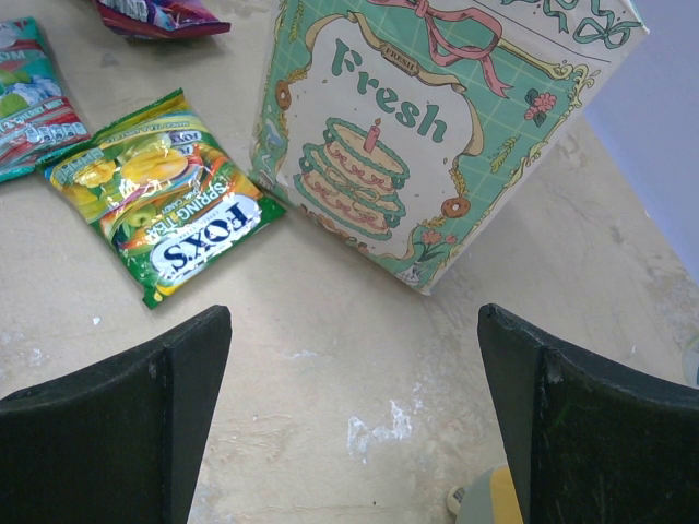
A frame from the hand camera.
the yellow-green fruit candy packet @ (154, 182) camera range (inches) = 13.8
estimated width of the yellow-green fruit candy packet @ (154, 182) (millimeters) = 123
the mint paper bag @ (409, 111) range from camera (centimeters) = 26.6
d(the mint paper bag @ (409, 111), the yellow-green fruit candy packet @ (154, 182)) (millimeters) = 219
